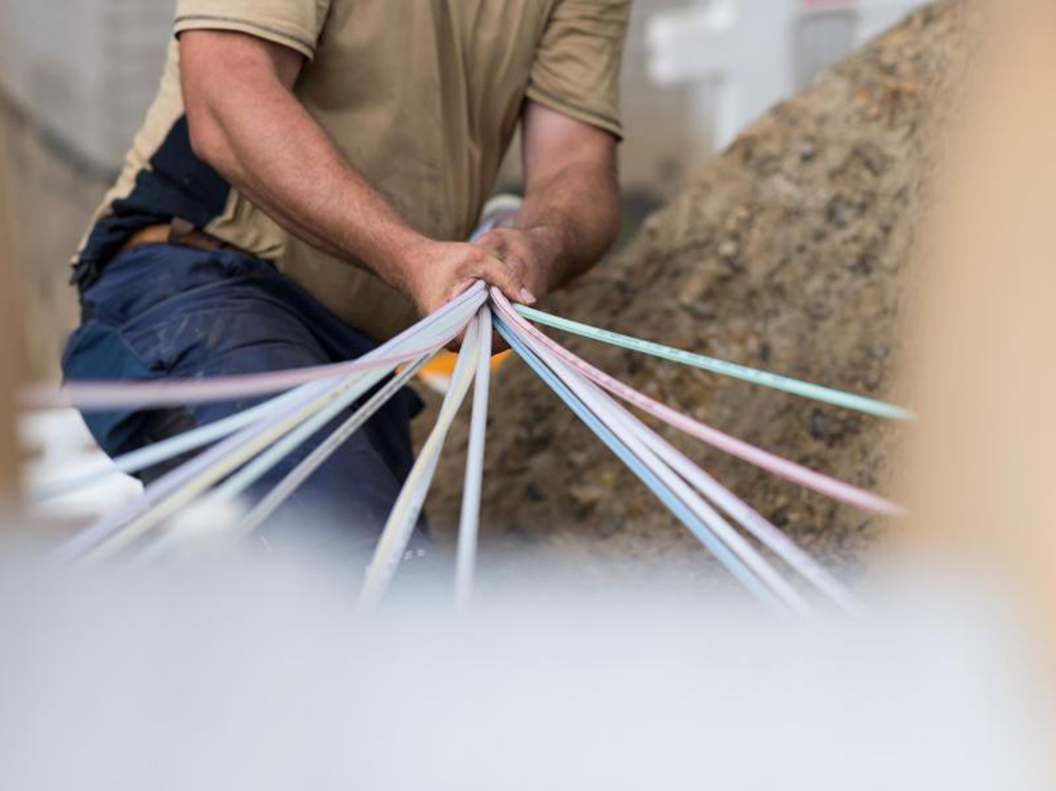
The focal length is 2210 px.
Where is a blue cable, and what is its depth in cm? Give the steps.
Location: (638, 467)
Endpoints: (494, 315), (773, 603)
Span in the image = √((773 - 494)² + (603 - 315)²) = 401 px
Actual span ≈ 36.6 cm
Depth = focal length · actual span / span in the image = 2210 · 36.6 / 401 = 201.7 cm
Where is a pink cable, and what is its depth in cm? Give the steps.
Location: (233, 384)
Endpoints: (30, 406), (461, 330)
Span in the image = √((461 - 30)² + (406 - 330)²) = 438 px
Actual span ≈ 36.5 cm
Depth = focal length · actual span / span in the image = 2210 · 36.5 / 438 = 184.2 cm
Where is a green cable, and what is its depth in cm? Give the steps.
Location: (723, 368)
Endpoints: (517, 311), (914, 415)
Span in the image = √((914 - 517)² + (415 - 311)²) = 410 px
Actual span ≈ 35.4 cm
Depth = focal length · actual span / span in the image = 2210 · 35.4 / 410 = 190.8 cm
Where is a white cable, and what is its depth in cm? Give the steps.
Location: (252, 434)
Endpoints: (58, 556), (480, 294)
Span in the image = √((480 - 58)² + (556 - 294)²) = 497 px
Actual span ≈ 41.0 cm
Depth = focal length · actual span / span in the image = 2210 · 41.0 / 497 = 182.3 cm
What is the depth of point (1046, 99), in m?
1.576
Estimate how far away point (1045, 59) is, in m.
1.586
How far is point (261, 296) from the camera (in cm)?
302.6
